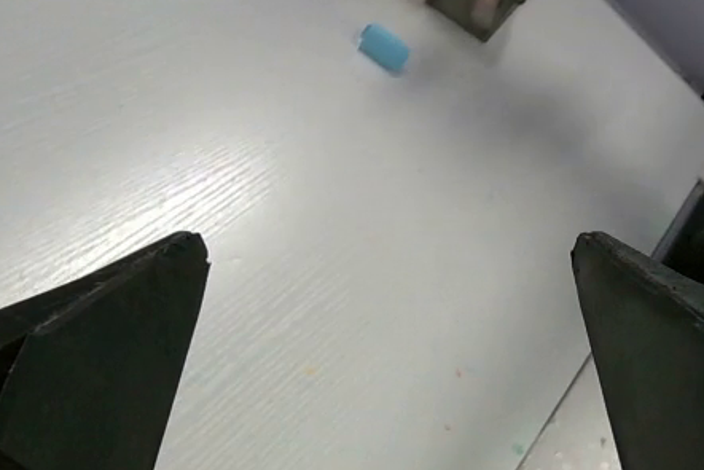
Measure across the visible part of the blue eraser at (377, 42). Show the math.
Real size ≈ 4.5 cm
Edge pixels: (362, 31), (405, 63)
Size in the image = √((405 - 362)² + (63 - 31)²) = 54 px
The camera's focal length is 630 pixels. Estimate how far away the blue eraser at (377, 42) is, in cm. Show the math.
Distance from the camera = focal length × real size / size in the image = 630 × 4.5 / 54 = 52.5 cm
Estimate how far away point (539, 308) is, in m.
0.481
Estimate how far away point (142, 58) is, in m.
0.430
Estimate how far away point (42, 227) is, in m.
0.349
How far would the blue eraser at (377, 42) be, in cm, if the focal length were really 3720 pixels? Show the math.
Distance from the camera = focal length × real size / size in the image = 3720 × 4.5 / 54 = 310.0 cm
